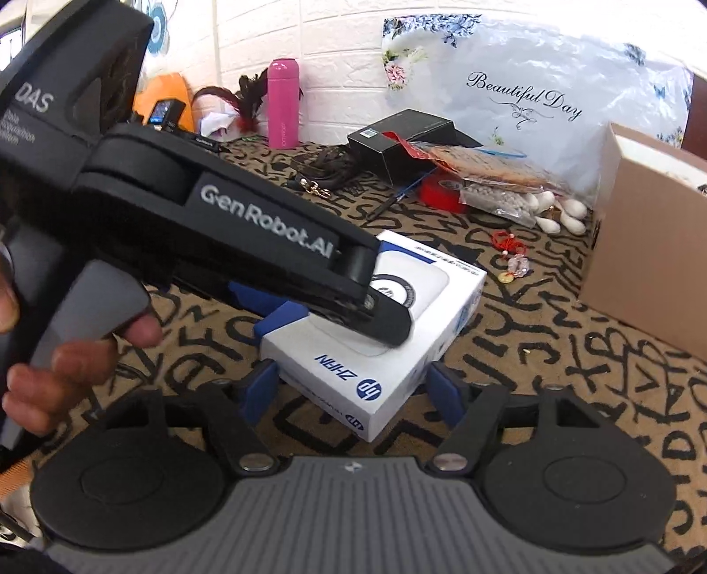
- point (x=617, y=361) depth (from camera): 16 centimetres
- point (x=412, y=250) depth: 20 centimetres
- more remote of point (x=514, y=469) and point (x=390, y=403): point (x=390, y=403)
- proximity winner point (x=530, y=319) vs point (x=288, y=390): point (x=288, y=390)
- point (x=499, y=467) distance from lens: 5 centimetres
